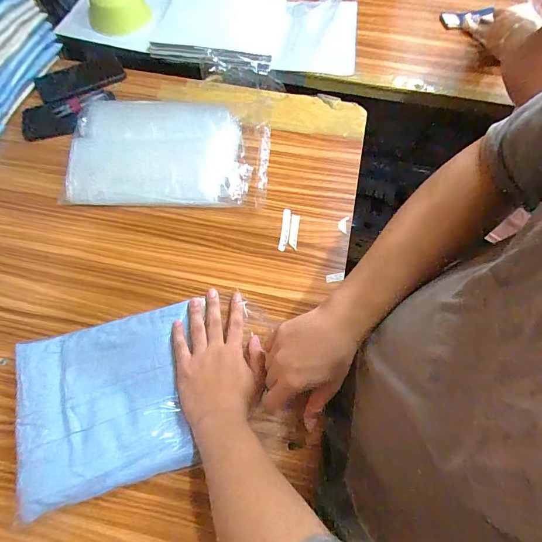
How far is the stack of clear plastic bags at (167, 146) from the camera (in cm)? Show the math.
Edges: (69, 152), (269, 154)
Physical size ≈ 34.1 cm
Apparent size = sqrt((269 - 69)^2 + (154 - 152)^2) = 200 px
Focal length ≈ 350 px
Depth = focal length * physical size / apparent size = 350 * 34.1 / 200 = 59.7 cm
